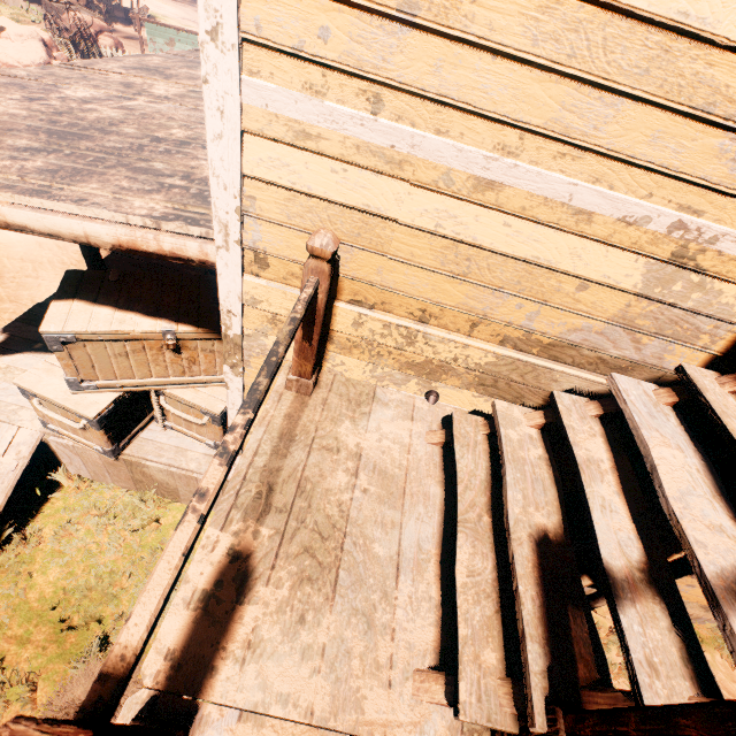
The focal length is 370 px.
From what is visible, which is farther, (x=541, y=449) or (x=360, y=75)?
(x=541, y=449)

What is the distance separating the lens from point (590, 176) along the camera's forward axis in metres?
1.75

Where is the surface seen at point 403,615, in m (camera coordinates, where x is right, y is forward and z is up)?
(0.17, 1.82, -1.23)

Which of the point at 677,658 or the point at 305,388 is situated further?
the point at 305,388

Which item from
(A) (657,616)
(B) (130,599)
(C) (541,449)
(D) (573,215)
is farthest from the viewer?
(B) (130,599)

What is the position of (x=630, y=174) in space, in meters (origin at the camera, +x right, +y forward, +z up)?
(1.23, 1.72, 0.91)

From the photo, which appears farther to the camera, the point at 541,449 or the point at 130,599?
the point at 130,599

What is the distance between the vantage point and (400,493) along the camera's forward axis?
2.27 metres

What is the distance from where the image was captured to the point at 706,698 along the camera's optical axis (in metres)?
1.25

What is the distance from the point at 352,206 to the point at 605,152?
47.7 inches

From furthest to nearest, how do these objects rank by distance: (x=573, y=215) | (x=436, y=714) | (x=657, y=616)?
(x=573, y=215), (x=436, y=714), (x=657, y=616)

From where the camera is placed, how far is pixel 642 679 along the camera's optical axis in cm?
127

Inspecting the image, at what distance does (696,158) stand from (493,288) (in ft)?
3.33

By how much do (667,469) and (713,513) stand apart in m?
0.22

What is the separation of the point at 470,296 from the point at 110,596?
5083 mm

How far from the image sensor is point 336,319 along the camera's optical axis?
2.54 metres

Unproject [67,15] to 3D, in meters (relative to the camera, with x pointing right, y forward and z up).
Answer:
(-12.87, 15.75, 15.09)

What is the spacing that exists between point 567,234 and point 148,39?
2539cm

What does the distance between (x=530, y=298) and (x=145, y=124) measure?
4.07m

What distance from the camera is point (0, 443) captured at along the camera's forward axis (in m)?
4.30

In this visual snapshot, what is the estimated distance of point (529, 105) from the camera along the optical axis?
1.60m

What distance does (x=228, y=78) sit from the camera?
1.68m

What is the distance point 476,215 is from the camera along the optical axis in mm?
1953
